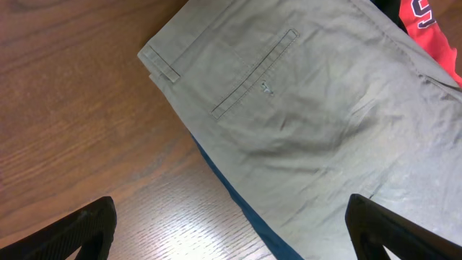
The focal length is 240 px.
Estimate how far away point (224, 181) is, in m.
0.292
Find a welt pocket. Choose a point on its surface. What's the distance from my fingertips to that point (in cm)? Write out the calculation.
Where the fingertips would meet: at (228, 215), depth: about 9.5 cm
Welt pocket: at (270, 60), depth: about 27.3 cm
Ahead = object depth - fingertip depth = 27.3 - 9.5 = 17.8 cm
Right of the fingertips: about 4.9 cm
Down from the fingertips: about -11.5 cm
Straight-line distance = sqrt(ahead^2 + right^2 + down^2) = sqrt(17.8^2 + 4.9^2 + (-11.5)^2) = 21.8 cm
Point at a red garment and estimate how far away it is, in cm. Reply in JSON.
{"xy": [416, 14], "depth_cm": 31.8}
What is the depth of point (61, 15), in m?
0.269
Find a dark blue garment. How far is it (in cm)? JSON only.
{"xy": [278, 249], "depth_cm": 31.0}
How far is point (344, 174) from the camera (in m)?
0.294
